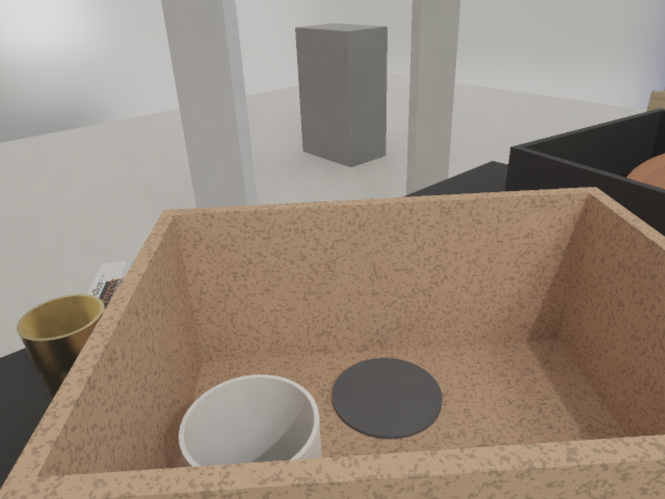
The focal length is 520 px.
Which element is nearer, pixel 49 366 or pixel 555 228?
pixel 49 366

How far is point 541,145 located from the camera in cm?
62.0

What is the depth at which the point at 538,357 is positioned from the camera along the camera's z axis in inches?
20.95

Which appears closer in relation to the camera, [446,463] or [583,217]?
[446,463]

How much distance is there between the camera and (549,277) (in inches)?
20.37

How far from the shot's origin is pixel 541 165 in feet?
1.889

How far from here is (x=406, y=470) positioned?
0.219m

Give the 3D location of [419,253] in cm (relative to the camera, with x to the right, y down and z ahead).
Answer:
(8.2, 0.3, 49.7)

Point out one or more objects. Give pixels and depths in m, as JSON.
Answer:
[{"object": "coaster", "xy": [387, 398], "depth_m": 0.482}]

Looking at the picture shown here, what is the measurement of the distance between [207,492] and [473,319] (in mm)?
378

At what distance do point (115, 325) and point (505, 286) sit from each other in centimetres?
36.4

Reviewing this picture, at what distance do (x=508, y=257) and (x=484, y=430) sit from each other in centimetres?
16.3

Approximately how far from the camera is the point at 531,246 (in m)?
0.500

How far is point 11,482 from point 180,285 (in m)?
0.260

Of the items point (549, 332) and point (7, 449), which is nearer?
point (7, 449)

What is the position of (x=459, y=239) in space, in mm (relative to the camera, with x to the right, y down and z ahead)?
(120, -9, 493)

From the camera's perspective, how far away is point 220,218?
1.542ft

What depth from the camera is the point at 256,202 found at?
4.821ft
